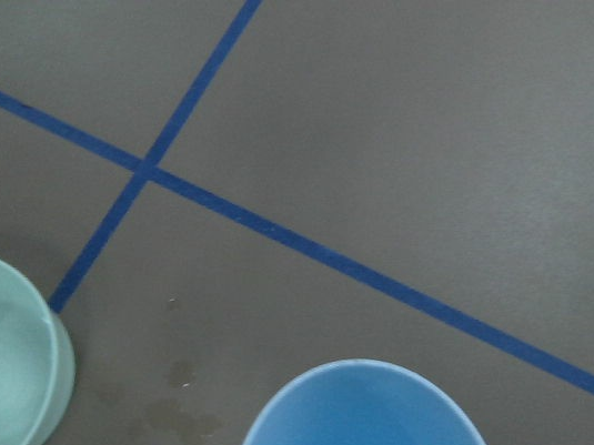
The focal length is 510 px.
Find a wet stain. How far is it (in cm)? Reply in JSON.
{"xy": [164, 415], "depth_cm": 26.7}
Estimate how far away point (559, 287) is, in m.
0.29
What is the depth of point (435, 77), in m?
0.33
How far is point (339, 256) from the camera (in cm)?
29.3
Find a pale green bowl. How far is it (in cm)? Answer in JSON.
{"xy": [14, 350], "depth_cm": 27.1}
